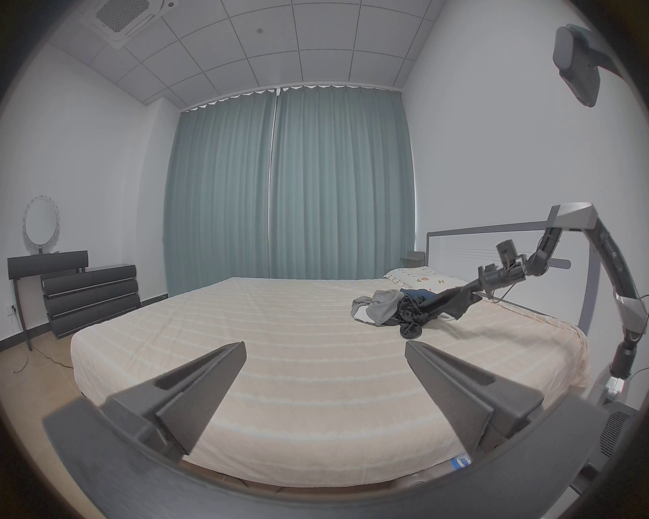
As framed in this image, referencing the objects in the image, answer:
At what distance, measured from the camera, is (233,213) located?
1.915m

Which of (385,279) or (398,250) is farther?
(398,250)

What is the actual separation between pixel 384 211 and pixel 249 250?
1621 mm

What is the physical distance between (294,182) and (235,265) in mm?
1201

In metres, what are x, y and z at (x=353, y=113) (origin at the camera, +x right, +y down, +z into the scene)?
(0.370, -1.833, 1.797)

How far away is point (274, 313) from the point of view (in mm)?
794

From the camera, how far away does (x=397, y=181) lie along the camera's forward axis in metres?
1.875

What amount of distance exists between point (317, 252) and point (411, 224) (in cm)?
115.1

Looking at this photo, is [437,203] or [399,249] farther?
[399,249]

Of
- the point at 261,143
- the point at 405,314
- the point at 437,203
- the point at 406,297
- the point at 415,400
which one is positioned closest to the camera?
the point at 415,400

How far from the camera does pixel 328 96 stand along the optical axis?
1.780 meters

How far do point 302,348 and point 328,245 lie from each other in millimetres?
1490

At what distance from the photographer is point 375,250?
1.950 meters

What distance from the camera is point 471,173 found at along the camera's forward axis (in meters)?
0.941

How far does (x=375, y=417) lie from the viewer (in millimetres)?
257

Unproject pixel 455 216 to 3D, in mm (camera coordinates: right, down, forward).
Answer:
(1057, -346, 1188)

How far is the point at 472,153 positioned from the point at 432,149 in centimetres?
59.7

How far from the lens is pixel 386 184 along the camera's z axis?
188.0 cm

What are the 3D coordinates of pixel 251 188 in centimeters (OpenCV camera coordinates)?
(-84.4, -83.4, 188.6)

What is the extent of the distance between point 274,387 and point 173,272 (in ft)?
8.588

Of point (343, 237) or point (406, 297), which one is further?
point (343, 237)

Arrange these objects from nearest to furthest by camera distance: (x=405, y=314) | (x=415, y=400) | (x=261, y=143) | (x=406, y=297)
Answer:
1. (x=415, y=400)
2. (x=405, y=314)
3. (x=406, y=297)
4. (x=261, y=143)

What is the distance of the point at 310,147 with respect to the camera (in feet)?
6.045
